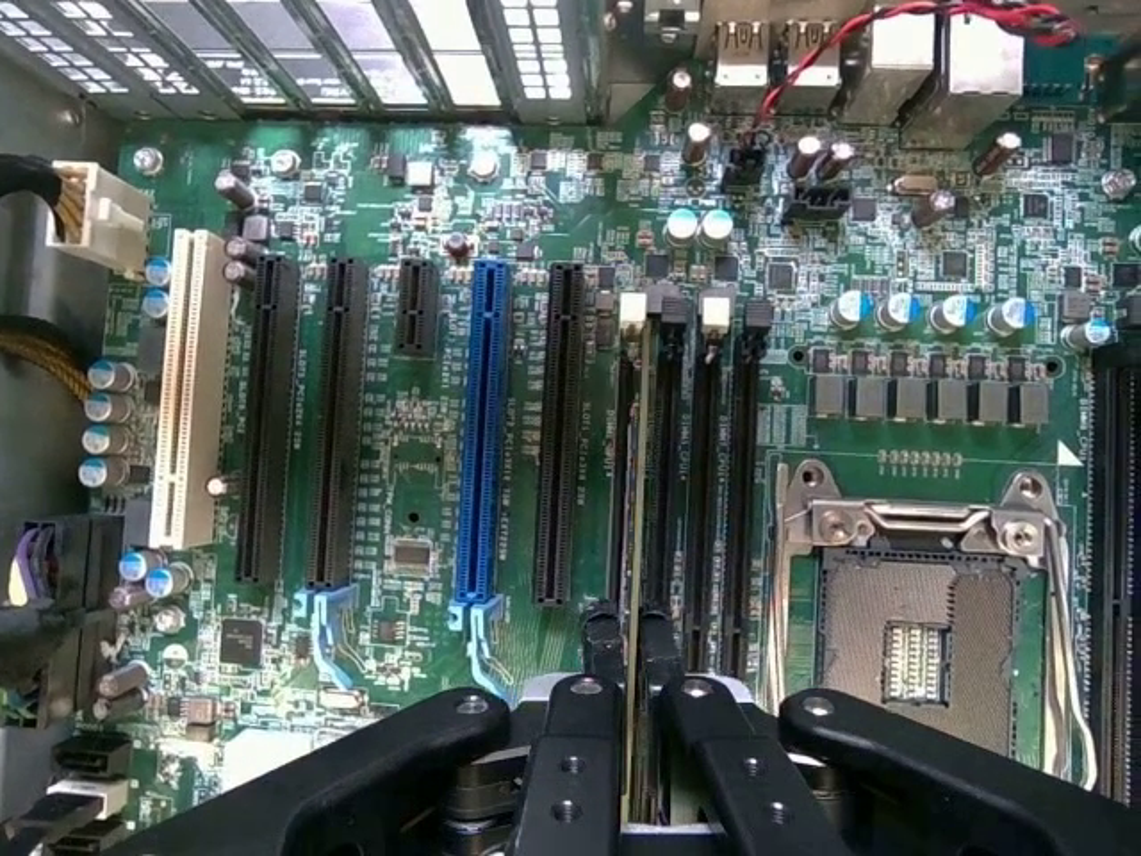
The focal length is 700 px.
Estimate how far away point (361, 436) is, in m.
0.196
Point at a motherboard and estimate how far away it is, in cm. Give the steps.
Location: (544, 373)
Endpoints: (129, 462), (1092, 418)
Span in pixels = √((1092 − 129)² + (462 − 418)²) = 964 px
True span ≈ 26.4 cm
Depth = focal length × true span / span in pixels = 700 × 26.4 / 964 = 19.2 cm
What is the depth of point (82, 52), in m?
0.174
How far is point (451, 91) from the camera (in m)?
0.186
